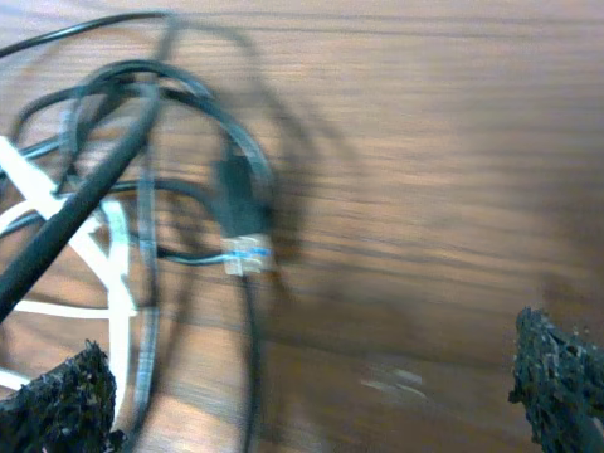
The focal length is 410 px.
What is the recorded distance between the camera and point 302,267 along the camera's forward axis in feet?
0.498

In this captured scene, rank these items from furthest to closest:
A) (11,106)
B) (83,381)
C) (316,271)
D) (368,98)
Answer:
(11,106) > (368,98) > (316,271) > (83,381)

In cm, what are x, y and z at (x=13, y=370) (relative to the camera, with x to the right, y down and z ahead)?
(-11.4, 5.7, 15.9)

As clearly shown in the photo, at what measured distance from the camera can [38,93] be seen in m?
0.232

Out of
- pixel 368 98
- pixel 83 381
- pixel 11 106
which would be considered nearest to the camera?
pixel 83 381

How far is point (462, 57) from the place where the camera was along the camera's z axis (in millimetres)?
178

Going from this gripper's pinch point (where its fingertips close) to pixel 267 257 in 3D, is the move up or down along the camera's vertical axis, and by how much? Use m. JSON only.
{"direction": "up", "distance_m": 0.023}

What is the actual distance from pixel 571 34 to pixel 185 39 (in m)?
0.187

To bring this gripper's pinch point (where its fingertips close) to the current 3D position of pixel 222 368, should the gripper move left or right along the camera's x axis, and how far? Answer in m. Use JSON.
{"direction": "left", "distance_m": 0.027}

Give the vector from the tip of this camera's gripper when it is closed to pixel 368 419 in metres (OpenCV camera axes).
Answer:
(0.022, 0.025, 0.031)

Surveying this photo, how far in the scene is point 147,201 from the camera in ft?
0.593

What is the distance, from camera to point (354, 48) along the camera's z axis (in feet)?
0.634

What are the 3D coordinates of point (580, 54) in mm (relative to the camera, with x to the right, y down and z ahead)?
(113, -70, 165)

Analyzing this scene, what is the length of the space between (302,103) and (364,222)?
67mm

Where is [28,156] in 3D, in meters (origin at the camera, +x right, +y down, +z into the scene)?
(-0.143, -0.037, 0.210)

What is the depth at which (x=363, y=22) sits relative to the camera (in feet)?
0.656

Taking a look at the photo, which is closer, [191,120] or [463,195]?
[463,195]

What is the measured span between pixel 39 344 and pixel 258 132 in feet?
0.414

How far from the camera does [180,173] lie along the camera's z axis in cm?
18.4

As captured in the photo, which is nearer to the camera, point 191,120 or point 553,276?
point 553,276

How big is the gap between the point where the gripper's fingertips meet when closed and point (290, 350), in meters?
0.046

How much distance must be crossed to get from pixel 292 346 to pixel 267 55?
14.3cm

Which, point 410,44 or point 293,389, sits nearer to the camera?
point 293,389

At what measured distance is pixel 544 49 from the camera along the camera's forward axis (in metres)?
0.170

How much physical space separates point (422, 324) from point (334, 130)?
0.088 meters

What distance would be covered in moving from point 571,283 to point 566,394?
73mm

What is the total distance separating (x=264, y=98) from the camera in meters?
0.192
